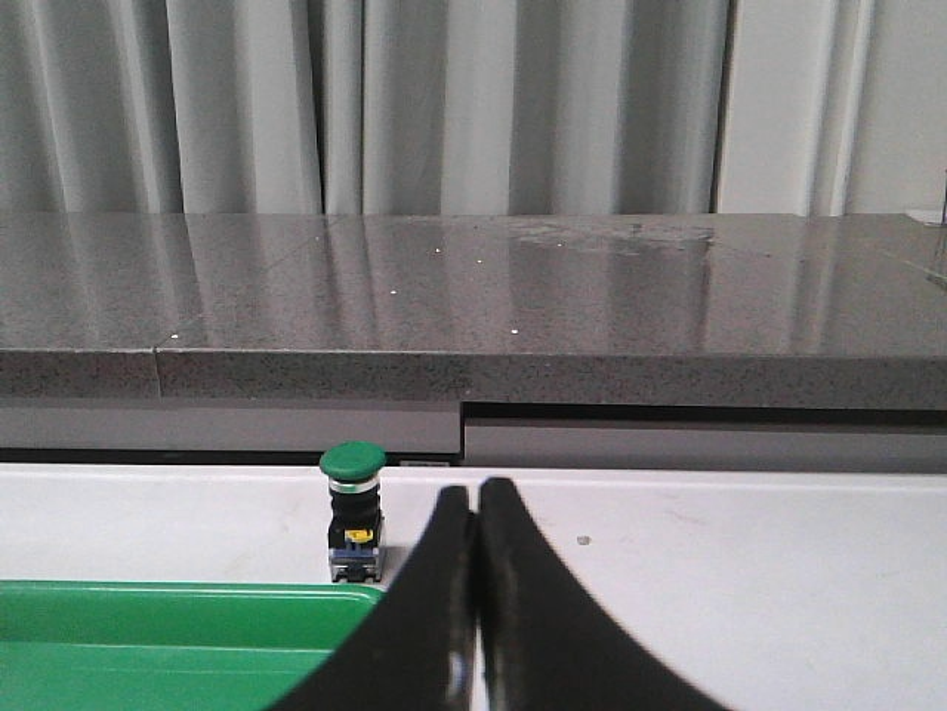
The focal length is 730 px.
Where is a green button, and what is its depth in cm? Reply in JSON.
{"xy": [352, 459], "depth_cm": 42.9}
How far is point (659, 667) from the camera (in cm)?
6.7
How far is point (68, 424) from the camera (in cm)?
59.1
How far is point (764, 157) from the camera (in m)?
1.072
